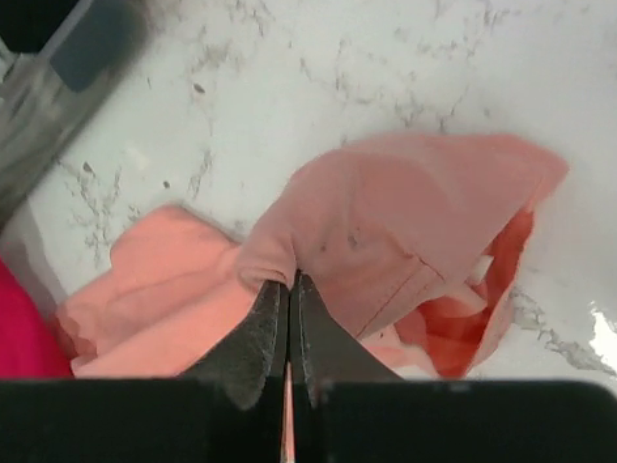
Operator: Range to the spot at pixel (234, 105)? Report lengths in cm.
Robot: around 38.2 cm
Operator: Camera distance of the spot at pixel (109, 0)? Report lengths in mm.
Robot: around 363 mm
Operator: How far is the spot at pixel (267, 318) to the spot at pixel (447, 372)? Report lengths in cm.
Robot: around 19.5 cm
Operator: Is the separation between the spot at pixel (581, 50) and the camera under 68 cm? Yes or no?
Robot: yes
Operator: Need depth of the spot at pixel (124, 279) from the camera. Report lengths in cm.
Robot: around 39.1 cm
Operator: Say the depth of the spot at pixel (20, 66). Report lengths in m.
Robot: around 0.430 m
